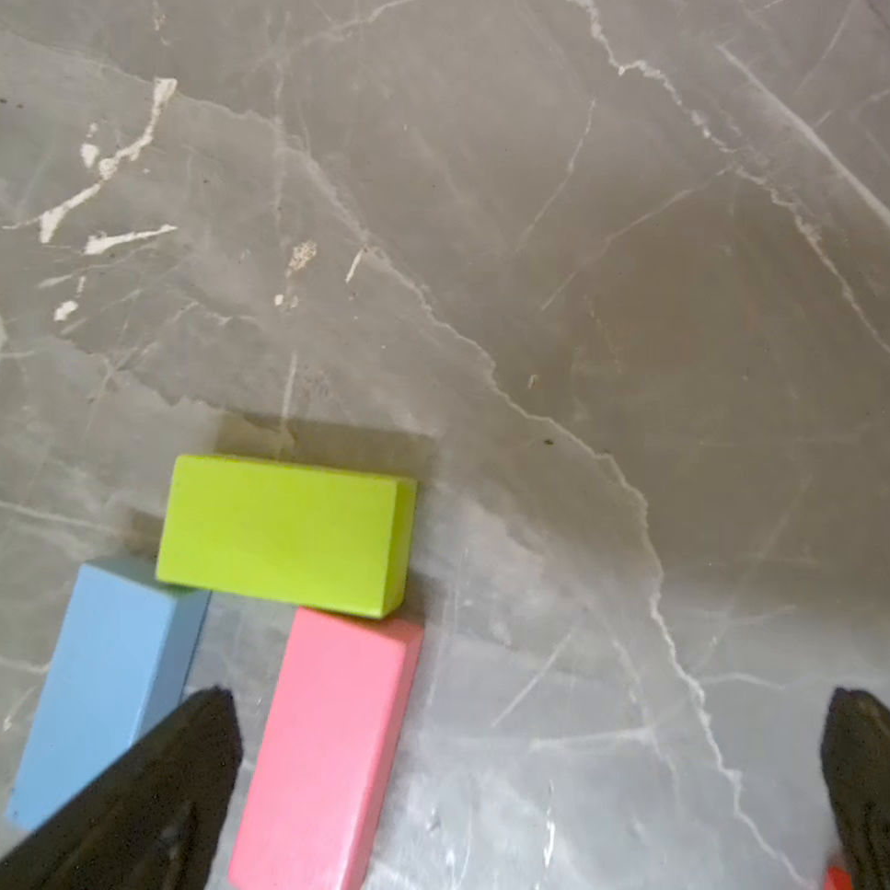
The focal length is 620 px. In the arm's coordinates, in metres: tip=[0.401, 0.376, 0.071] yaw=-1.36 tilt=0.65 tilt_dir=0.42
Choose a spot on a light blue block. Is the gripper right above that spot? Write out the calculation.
Light blue block: at (132, 622)
Where the gripper would land: (558, 637)
Offset right in the picture ≈ -0.104 m
Offset up in the picture ≈ 0.002 m
Picture right, in the arm's axes = (cos(yaw), sin(yaw)) = (cos(-1.36), sin(-1.36)) = (0.209, -0.978)
Picture up, in the arm's axes = (-sin(yaw), cos(yaw)) = (0.978, 0.209)
Move = offset right · picture right + offset up · picture up = -0.104 · (0.209, -0.978) + 0.002 · (0.978, 0.209) = (-0.020, 0.102) m
New position = tip + move = (0.401, 0.376) + (-0.020, 0.102) = (0.381, 0.478) m
Distance to move = √((-0.020)² + 0.102²) = 0.104 m
Lined up (within 0.02 m)? 0.104 ≥ 0.02, so no
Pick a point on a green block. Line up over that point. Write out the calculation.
Green block: at (292, 534)
Where the gripper would land: (558, 637)
Offset right in the picture ≈ -0.063 m
Offset up in the picture ≈ 0.023 m
Picture right, in the arm's axes = (cos(yaw), sin(yaw)) = (cos(-1.36), sin(-1.36)) = (0.209, -0.978)
Picture up, in the arm's axes = (-sin(yaw), cos(yaw)) = (0.978, 0.209)
Move = offset right · picture right + offset up · picture up = -0.063 · (0.209, -0.978) + 0.023 · (0.978, 0.209) = (0.009, 0.066) m
New position = tip + move = (0.401, 0.376) + (0.009, 0.066) = (0.410, 0.442) m
Distance to move = √(0.009² + 0.066²) = 0.067 m
Lined up already (within 0.02 m)? 0.067 ≥ 0.02, so no
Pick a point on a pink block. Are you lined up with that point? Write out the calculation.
Pink block: at (298, 863)
Where the gripper would land: (558, 637)
Offset right in the picture ≈ -0.059 m
Offset up in the picture ≈ -0.046 m
Picture right, in the arm's axes = (cos(yaw), sin(yaw)) = (cos(-1.36), sin(-1.36)) = (0.209, -0.978)
Picture up, in the arm's axes = (-sin(yaw), cos(yaw)) = (0.978, 0.209)
Move = offset right · picture right + offset up · picture up = -0.059 · (0.209, -0.978) + (-0.046) · (0.978, 0.209) = (-0.057, 0.048) m
New position = tip + move = (0.401, 0.376) + (-0.057, 0.048) = (0.344, 0.424) m
Distance to move = √((-0.057)² + 0.048²) = 0.075 m
Lined up (within 0.02 m)? 0.075 ≥ 0.02, so no
